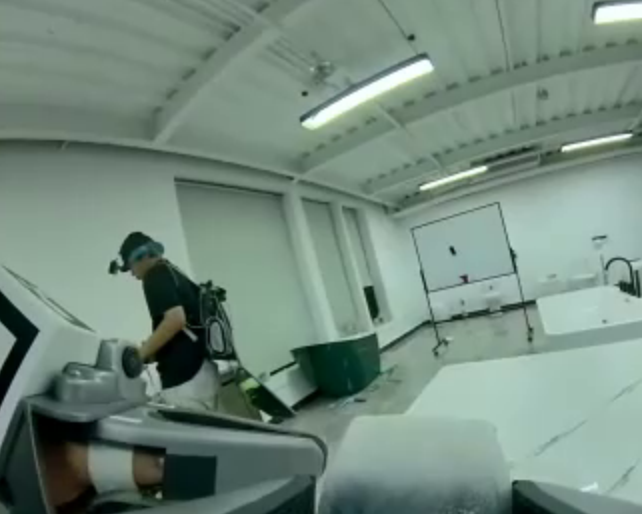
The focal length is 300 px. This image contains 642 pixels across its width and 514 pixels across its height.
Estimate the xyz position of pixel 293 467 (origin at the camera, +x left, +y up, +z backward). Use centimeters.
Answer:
(1.8, -9.1, -11.8)

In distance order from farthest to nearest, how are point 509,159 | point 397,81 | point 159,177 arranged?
point 509,159 → point 159,177 → point 397,81

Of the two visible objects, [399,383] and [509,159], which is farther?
[509,159]

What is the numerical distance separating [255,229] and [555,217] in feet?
15.483

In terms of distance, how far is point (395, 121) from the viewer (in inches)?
125.88

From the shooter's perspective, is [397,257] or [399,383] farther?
[397,257]

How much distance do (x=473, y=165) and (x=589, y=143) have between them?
1923mm

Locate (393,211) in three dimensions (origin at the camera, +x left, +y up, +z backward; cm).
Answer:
(-125.3, 85.6, -545.8)

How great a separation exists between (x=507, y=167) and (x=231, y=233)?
437.2cm

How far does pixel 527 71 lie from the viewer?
2483 mm

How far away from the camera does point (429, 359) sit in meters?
3.422

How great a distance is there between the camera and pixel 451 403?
52.2cm

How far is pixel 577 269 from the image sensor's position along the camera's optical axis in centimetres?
398.4

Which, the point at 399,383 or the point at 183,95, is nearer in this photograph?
the point at 183,95

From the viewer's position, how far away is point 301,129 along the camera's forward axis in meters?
3.404

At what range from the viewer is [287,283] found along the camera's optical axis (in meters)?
3.927

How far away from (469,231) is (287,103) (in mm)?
2447

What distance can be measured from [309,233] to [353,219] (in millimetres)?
1299

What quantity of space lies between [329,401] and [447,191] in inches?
155.02

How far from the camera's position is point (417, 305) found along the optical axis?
5.330 m

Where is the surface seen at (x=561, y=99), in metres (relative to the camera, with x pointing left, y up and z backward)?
(-2.825, 2.266, -3.046)

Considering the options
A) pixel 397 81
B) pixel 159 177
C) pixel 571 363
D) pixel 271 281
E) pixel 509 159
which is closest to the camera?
pixel 571 363

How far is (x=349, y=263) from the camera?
482.5 cm
